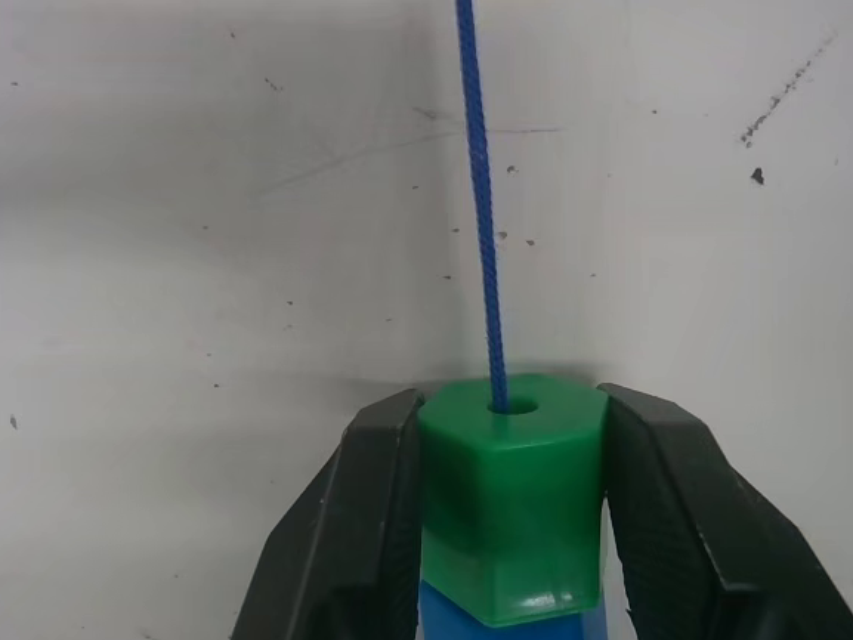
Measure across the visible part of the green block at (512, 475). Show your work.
Physical size ≈ 3.8 cm
Endpoints: (512, 379), (512, 624)
Apparent size = 624 - 379 = 245 px
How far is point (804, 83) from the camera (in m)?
0.096
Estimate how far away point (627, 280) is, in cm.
10.3
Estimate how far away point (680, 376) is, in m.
0.108
